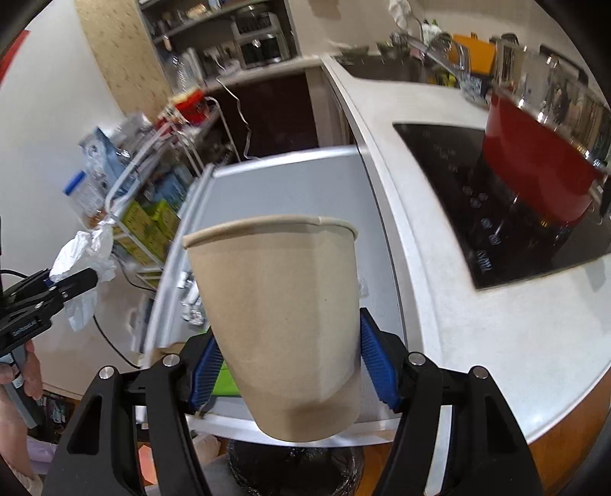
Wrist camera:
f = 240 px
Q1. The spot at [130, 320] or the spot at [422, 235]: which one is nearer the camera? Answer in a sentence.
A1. The spot at [422, 235] is closer.

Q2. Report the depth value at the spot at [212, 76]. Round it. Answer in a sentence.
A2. That's 107 centimetres.

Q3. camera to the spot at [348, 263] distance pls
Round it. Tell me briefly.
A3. Approximately 9 centimetres.

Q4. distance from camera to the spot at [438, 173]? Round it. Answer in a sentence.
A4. The depth is 23 centimetres.

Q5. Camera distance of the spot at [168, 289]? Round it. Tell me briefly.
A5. 36 centimetres or so.

